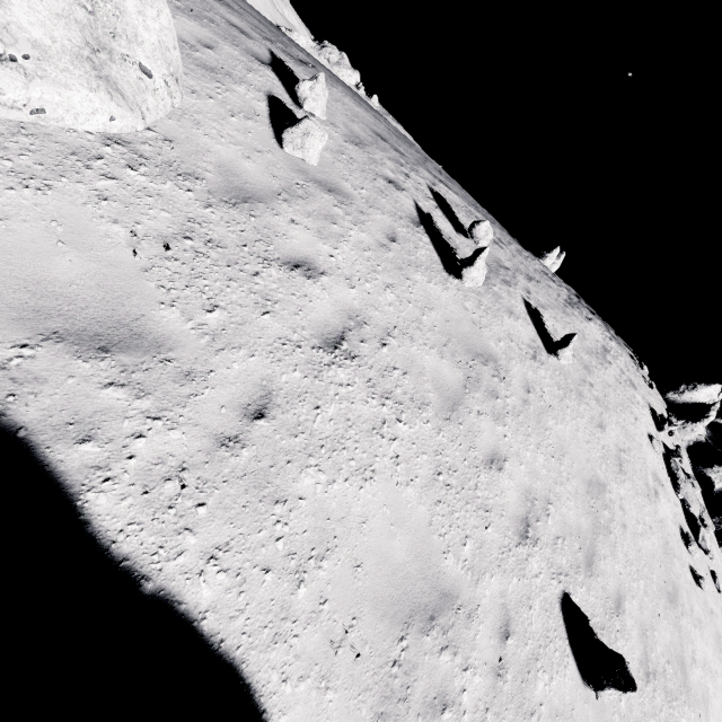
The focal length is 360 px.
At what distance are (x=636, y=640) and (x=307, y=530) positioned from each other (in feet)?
24.3

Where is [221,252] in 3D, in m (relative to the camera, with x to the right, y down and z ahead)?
(-1.56, -1.22, 4.04)

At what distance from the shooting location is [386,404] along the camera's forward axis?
467 cm

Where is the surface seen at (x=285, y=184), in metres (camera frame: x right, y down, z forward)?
(-1.10, -2.59, 5.29)

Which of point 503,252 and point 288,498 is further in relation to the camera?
point 503,252

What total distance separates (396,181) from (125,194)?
5900mm

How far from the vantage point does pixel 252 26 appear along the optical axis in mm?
7742

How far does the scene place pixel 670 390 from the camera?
2059cm

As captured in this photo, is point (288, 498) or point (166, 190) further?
point (166, 190)

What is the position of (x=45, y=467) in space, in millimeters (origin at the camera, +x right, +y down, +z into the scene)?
(-2102, 711, 2406)

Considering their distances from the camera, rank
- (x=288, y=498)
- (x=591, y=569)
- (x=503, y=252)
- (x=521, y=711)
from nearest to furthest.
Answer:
(x=288, y=498) → (x=521, y=711) → (x=591, y=569) → (x=503, y=252)

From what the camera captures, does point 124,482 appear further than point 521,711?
No

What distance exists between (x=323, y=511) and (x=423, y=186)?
27.0 ft

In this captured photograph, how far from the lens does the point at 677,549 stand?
10.6 m

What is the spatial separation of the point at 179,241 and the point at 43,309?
1417 millimetres

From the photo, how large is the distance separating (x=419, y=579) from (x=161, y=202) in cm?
491

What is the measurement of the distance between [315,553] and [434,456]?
2132mm

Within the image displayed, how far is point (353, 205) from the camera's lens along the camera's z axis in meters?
6.20

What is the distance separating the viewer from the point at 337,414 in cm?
411

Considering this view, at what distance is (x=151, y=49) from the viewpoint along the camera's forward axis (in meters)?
4.27

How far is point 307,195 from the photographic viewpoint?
216 inches

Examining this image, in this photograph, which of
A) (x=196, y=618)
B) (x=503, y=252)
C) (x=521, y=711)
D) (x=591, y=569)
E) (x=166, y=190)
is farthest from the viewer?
(x=503, y=252)

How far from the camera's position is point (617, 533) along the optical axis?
7797 millimetres
